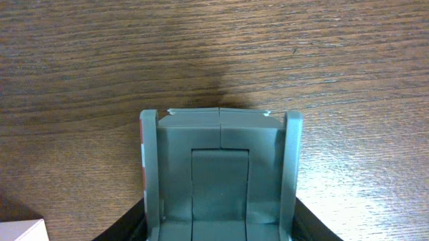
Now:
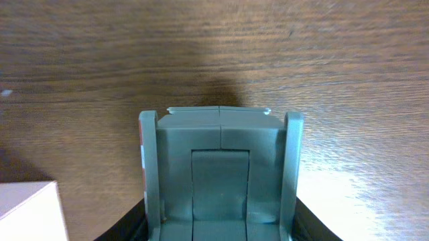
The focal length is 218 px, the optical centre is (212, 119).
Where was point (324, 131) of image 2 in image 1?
[335, 154]
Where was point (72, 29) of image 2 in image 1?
[57, 56]
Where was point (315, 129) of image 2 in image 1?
[326, 153]
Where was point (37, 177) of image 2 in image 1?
[25, 215]
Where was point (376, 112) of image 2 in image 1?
[393, 132]
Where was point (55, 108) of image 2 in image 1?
[42, 141]
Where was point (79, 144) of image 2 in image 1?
[69, 177]
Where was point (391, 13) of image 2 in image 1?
[405, 23]
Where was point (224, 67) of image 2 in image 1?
[223, 89]
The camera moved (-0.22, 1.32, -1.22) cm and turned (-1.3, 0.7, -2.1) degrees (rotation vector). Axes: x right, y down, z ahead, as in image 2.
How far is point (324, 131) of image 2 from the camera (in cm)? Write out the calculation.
Same point in image 1: (335, 154)
Lens distortion: small
Without the rotation = (335, 154) rotated by (1.3, -0.7, 2.1) degrees = (330, 153)
Shift in y = 153 - 131 = 22 px
Pixels from centre = 153 - 119 = 34 px
Depth = (focal length · move down - pixels from centre · move ahead) / shift = (218 · 1.32 - 34 · (-1.22)) / 22 = (287.76 - (-41.48)) / 22 = 329.24 / 22 = 15.0 cm
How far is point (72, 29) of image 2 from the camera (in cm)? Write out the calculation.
Same point in image 1: (57, 56)
Lens distortion: small
Without the rotation = (57, 56) rotated by (1.3, -0.7, 2.1) degrees = (54, 44)
Shift in x = 54 - 72 = -18 px
Pixels from centre = 54 - 212 = -158 px
Depth = (focal length · move right - pixels from centre · move ahead) / shift = (218 · (-0.22) - (-158) · (-1.22)) / (-18) = (-47.96 - 192.76) / (-18) = -240.72 / (-18) = 13.4 cm
